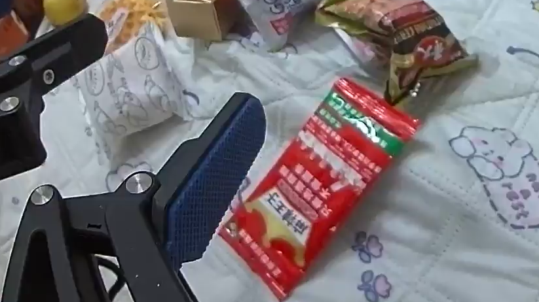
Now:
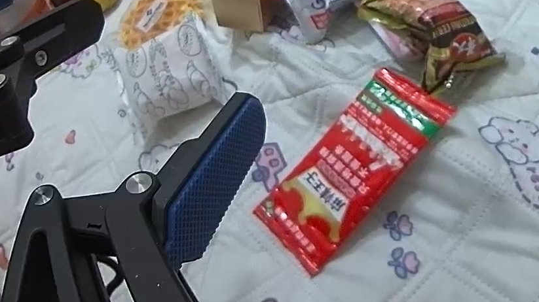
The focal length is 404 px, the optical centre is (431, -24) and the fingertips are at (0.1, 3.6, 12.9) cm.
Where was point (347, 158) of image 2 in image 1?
[308, 178]
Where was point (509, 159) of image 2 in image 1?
[482, 175]
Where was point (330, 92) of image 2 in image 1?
[289, 104]
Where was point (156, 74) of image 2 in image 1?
[115, 91]
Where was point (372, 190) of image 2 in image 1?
[335, 212]
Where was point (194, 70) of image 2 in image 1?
[152, 85]
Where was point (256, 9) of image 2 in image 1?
[212, 17]
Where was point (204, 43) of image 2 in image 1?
[163, 55]
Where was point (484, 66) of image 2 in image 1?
[455, 69]
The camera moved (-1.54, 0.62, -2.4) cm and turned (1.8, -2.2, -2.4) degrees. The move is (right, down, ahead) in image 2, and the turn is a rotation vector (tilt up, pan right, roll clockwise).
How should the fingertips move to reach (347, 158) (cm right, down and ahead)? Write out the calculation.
Same point in image 1: (308, 178)
Lens distortion: too large to triangulate
Depth by eye ≈ 21.6 cm
Right of the camera ≈ -4.9 cm
Down from the camera ≈ 10.7 cm
From the fingertips = (right, down, depth) - fingertips = (-4.9, 10.7, 21.6) - (0.1, 3.6, 12.9) = (-5.0, 7.1, 8.7) cm
If I closed now, would that point be between the fingertips? no
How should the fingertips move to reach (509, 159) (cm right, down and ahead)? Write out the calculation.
Same point in image 1: (482, 175)
Lens distortion: noticeable, but triangulation still works here
Corrected for the turn = (482, 175) rotated by (-1.8, 2.2, 2.4) degrees = (490, 194)
Shift in y = 194 - 159 = 35 px
Pixels from centre = 194 - (-24) = 218 px
Depth = (focal length · move down - pixels from centre · move ahead) / shift = (404 · 0.62 - 218 · (-2.4)) / 35 = (250.48 - (-523.2)) / 35 = 773.68 / 35 = 22.1 cm
Right of the camera ≈ 4.6 cm
Down from the camera ≈ 11.0 cm
From the fingertips = (right, down, depth) - fingertips = (4.6, 11.0, 22.1) - (0.1, 3.6, 12.9) = (4.5, 7.4, 9.2) cm
If I closed now, would that point be between the fingertips? no
